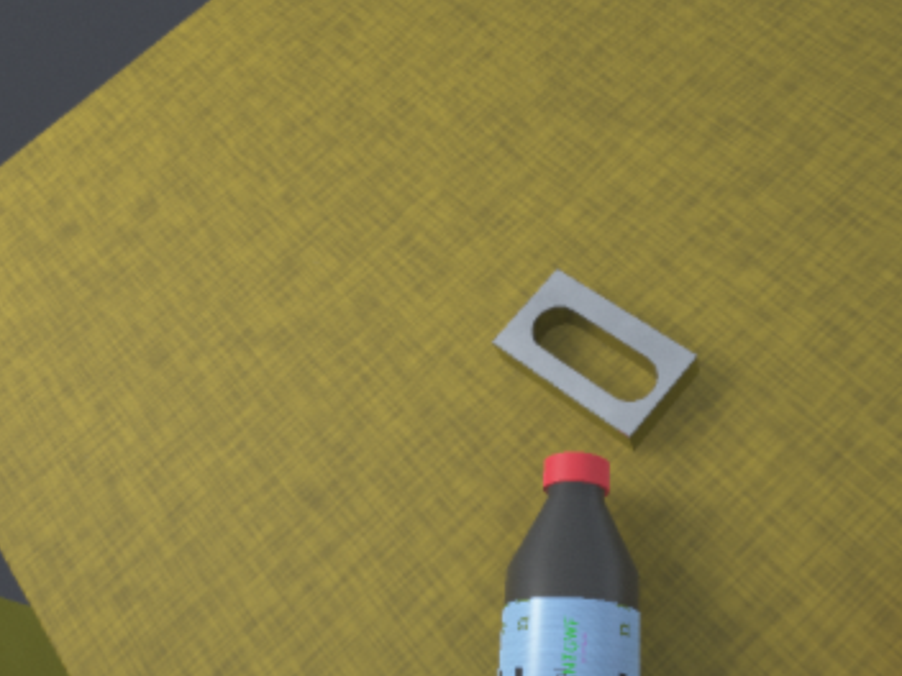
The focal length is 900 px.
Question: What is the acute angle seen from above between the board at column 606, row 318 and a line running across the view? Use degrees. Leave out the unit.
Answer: 44

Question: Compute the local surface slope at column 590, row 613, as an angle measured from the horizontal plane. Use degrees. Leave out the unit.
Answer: 27

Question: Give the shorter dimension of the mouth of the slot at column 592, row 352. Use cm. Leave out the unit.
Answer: 2.6

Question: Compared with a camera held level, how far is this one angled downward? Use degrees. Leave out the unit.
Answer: 56

